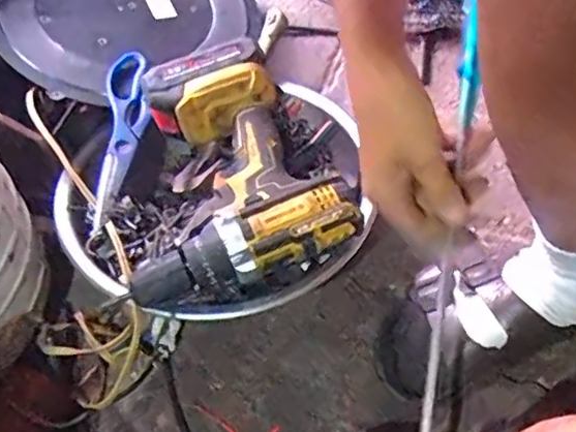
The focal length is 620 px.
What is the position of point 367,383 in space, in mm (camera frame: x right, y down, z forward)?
(70, 147, 543)

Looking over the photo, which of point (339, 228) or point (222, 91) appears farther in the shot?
point (222, 91)

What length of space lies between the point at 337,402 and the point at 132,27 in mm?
460

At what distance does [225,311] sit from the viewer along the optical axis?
20.06 inches

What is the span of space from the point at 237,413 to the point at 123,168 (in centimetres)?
24.7

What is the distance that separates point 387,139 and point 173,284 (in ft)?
0.70

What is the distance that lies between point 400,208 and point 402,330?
0.18 metres

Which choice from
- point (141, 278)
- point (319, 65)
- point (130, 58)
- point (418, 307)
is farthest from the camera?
point (319, 65)

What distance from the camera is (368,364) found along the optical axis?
0.55 meters

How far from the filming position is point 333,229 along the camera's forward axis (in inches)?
19.95

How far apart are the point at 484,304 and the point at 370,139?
0.22 m

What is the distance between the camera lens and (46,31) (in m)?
0.67

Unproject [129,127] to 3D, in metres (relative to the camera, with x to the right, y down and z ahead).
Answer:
(-0.155, -0.087, 0.619)

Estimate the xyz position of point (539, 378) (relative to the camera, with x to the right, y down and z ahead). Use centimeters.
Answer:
(22.8, 14.8, 55.8)

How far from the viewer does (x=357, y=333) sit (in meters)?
0.57

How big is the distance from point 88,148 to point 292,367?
299mm

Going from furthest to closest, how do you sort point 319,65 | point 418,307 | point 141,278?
point 319,65
point 418,307
point 141,278

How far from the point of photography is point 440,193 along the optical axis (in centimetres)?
39.9

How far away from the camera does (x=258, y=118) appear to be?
1.849 ft

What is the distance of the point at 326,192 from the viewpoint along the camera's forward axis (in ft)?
1.68

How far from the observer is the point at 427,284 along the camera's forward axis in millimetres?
561

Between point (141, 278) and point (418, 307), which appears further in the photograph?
point (418, 307)

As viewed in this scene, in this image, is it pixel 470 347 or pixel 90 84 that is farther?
pixel 90 84
